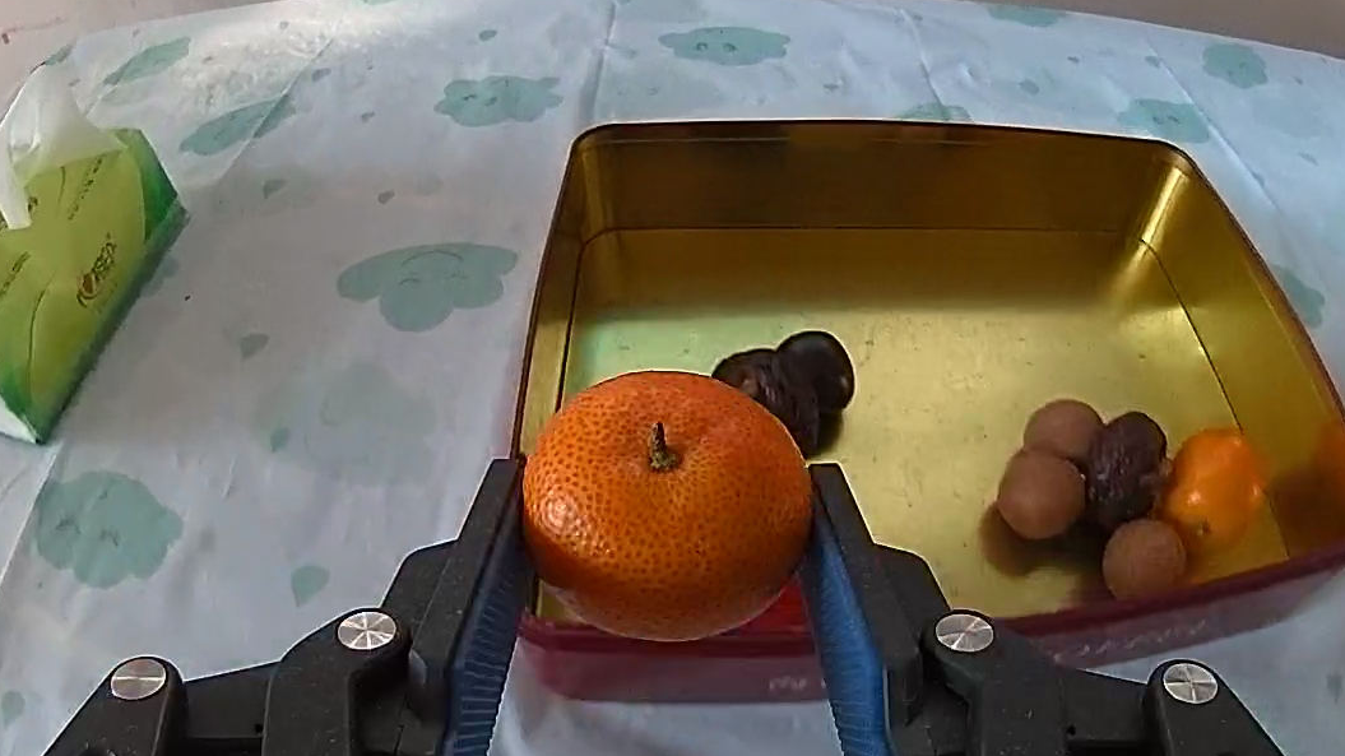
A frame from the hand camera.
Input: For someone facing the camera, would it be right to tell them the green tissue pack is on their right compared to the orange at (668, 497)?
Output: Yes.
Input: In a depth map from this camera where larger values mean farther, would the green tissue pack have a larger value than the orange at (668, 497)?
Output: Yes.
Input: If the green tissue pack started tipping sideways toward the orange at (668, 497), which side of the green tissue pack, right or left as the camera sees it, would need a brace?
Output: Right.
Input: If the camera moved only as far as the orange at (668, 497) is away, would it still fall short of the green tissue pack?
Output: Yes.
